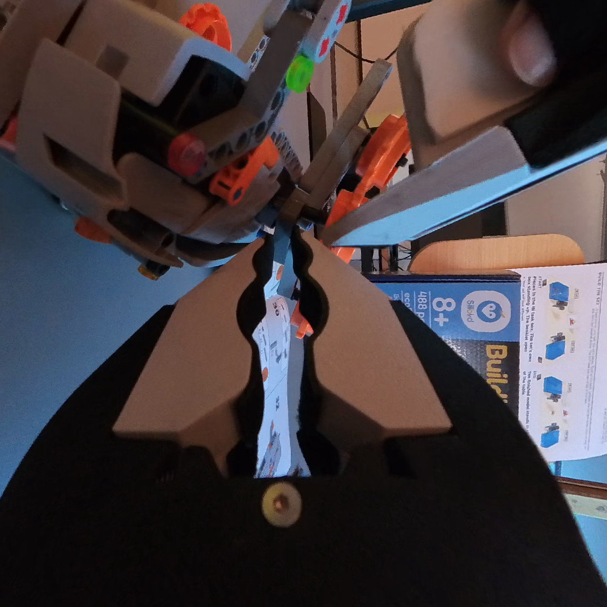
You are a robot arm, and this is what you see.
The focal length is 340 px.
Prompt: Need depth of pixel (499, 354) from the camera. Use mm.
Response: 358 mm

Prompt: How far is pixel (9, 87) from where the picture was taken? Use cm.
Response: 6.4 cm

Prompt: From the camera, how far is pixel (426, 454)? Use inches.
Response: 2.5 in

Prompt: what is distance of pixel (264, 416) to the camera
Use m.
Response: 0.302 m

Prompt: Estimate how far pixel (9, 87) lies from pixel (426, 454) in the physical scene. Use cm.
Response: 11.0 cm

